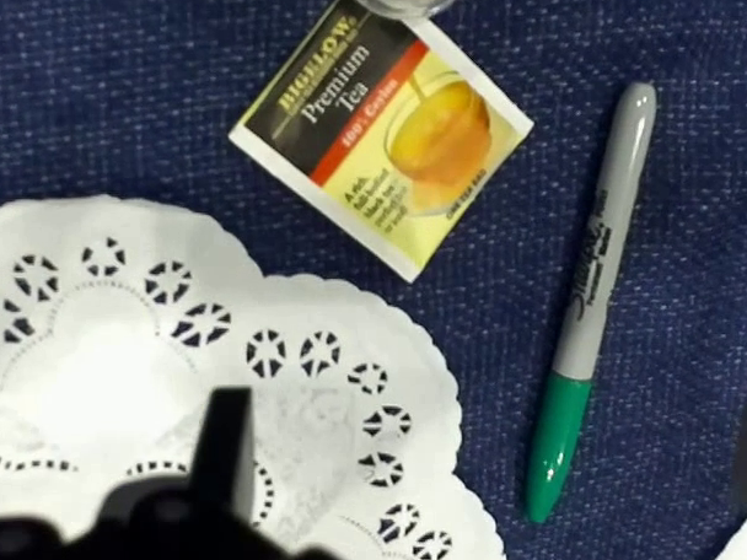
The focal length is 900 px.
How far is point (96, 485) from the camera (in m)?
0.255
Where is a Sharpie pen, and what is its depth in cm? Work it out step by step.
Position in the image: (595, 286)
Endpoints: (533, 522), (646, 82)
Size in pixels = sqrt((646 - 533)^2 + (522 - 82)^2) = 454 px
True size: about 13.2 cm
Distance = focal length * true size / size in pixels = 900 * 13.2 / 454 = 26.2 cm
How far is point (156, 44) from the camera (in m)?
0.221
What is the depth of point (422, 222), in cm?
24.3
